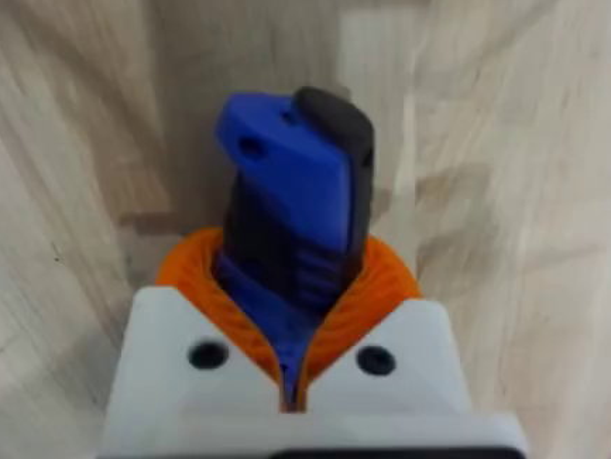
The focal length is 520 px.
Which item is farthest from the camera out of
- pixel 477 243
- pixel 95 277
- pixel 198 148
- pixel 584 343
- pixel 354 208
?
pixel 584 343

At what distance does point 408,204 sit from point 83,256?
0.433 feet

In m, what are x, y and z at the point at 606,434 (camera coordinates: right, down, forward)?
(0.208, 0.142, 0.375)

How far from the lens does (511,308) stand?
271 millimetres

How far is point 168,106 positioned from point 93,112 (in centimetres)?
2.4

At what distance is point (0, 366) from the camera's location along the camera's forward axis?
221 millimetres

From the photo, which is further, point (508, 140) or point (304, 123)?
point (508, 140)

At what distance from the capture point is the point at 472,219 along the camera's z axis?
22.9 centimetres

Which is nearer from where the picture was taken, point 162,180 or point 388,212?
point 162,180

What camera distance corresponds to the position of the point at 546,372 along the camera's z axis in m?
0.313

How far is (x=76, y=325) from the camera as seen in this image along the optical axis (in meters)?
0.217

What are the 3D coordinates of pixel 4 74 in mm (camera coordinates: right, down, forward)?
(-92, -48, 152)

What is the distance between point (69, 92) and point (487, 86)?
0.477ft

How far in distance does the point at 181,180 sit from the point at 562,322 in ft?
0.722

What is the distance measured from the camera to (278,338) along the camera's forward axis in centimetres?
16.0

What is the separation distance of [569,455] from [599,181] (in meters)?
0.245

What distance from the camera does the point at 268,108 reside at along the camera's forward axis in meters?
0.155

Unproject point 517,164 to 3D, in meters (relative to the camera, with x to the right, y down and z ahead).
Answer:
(0.086, -0.027, 0.216)

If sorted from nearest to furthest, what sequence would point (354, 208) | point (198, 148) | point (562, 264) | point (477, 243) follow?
point (354, 208) < point (198, 148) < point (477, 243) < point (562, 264)

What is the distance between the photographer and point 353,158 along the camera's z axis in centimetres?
14.3

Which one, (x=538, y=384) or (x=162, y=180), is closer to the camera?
(x=162, y=180)

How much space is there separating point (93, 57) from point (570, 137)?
183 millimetres

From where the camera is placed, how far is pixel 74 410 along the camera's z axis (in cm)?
24.7
